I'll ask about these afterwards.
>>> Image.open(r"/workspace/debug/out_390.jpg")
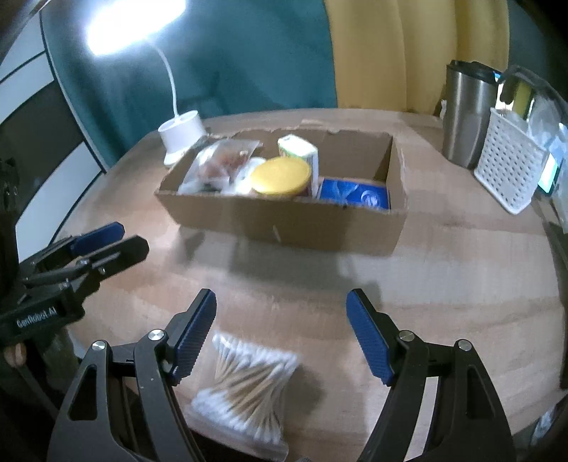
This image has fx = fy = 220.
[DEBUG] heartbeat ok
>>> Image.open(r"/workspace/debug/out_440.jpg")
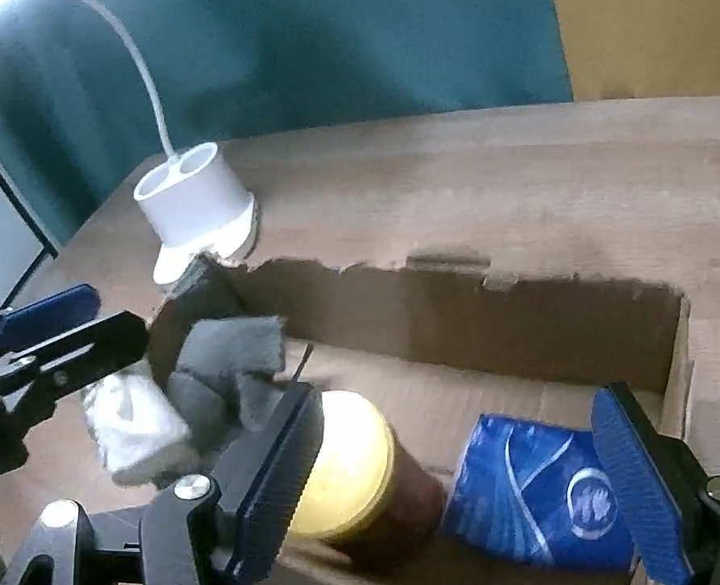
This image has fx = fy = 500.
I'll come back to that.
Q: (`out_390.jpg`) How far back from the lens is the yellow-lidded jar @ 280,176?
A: 19.0 cm
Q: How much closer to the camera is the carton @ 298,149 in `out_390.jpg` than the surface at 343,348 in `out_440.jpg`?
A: 7.2 cm
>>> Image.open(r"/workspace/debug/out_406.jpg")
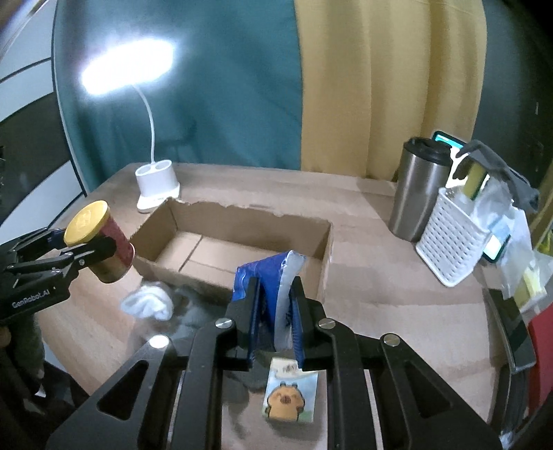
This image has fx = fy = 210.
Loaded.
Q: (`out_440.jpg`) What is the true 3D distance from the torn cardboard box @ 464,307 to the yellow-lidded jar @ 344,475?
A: 8.7 cm
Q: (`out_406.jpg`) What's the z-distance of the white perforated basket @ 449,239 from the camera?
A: 22.1 cm
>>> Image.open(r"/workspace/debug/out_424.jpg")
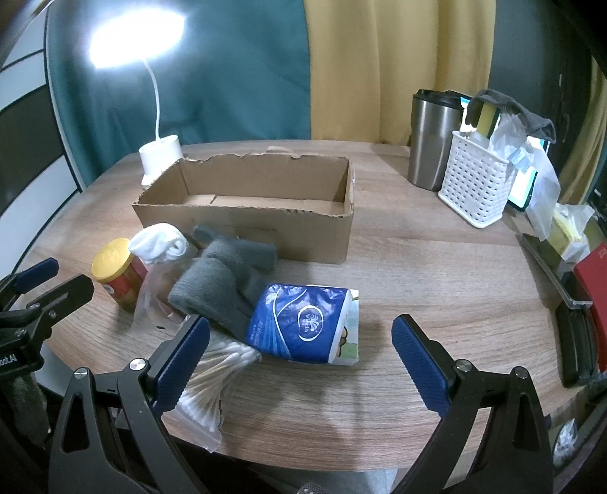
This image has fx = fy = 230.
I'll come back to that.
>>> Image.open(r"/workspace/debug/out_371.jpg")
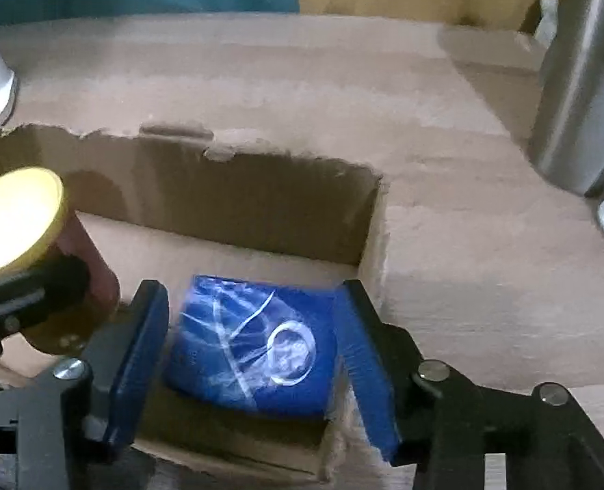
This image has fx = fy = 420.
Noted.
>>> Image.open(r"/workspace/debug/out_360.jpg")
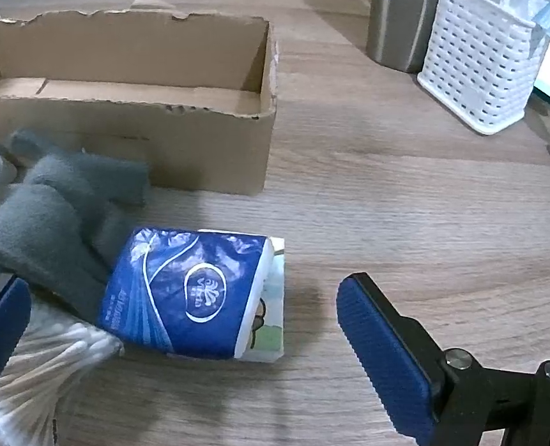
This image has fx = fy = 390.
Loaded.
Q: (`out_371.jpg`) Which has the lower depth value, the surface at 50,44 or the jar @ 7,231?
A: The jar @ 7,231
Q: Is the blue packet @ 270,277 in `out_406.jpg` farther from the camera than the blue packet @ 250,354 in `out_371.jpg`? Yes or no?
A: No
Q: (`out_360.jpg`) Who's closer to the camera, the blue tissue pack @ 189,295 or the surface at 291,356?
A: The blue tissue pack @ 189,295
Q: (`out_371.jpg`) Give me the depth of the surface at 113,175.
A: 20.0 cm
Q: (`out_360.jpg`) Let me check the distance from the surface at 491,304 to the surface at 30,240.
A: 26.1 cm
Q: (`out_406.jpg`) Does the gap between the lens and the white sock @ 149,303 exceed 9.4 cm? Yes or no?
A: Yes
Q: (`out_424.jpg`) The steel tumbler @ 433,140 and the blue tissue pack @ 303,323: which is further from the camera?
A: The steel tumbler
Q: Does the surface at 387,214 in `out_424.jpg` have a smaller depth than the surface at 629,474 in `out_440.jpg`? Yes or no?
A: No
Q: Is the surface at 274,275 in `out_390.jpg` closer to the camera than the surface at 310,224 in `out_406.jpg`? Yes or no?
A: Yes
